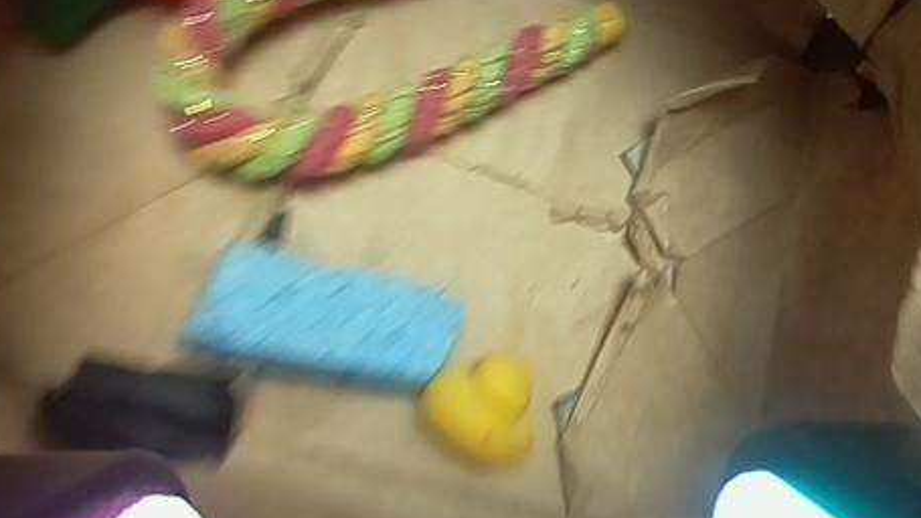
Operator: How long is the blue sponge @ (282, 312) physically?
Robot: 6.5 centimeters
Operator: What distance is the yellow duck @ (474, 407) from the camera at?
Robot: 17.8 centimeters
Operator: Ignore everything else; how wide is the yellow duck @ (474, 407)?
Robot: 2.8 centimeters
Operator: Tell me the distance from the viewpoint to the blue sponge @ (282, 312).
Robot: 17.2 centimeters
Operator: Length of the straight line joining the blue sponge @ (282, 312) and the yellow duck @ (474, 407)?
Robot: 5.7 centimeters
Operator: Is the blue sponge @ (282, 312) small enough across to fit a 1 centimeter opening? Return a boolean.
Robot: false
